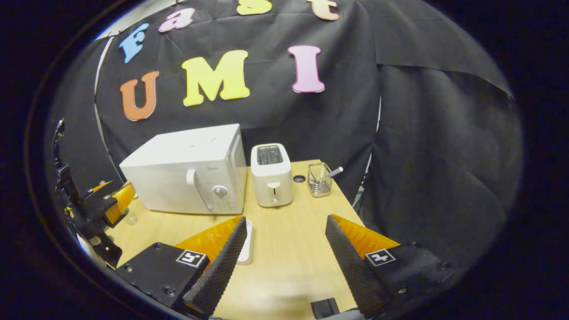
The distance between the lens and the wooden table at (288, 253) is 0.365 m.
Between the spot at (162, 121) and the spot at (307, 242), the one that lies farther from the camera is the spot at (162, 121).
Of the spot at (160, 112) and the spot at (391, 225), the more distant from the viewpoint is the spot at (391, 225).
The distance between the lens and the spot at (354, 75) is 0.689 m.
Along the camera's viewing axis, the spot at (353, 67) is 0.667 m out.
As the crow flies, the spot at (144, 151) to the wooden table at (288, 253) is 0.634 m.
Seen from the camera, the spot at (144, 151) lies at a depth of 0.430 m.
